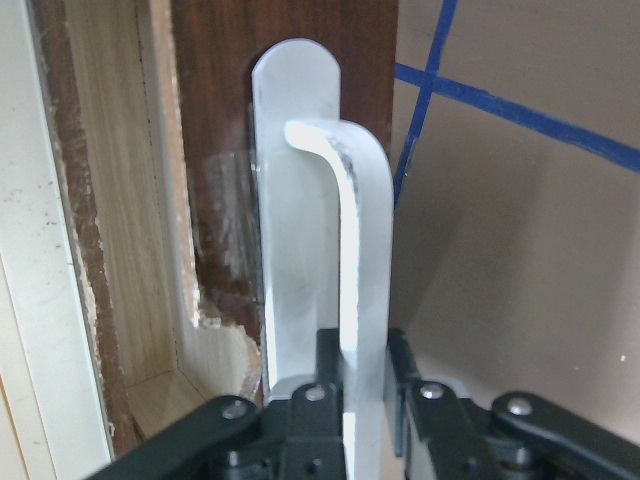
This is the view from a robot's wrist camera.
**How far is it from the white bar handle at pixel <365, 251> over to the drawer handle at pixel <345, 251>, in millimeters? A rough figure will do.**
~6 mm

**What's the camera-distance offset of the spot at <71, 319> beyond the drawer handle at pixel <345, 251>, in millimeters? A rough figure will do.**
~98 mm

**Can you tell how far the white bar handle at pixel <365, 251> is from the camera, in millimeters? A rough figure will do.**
~125 mm

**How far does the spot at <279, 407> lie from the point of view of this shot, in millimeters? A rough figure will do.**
~109 mm

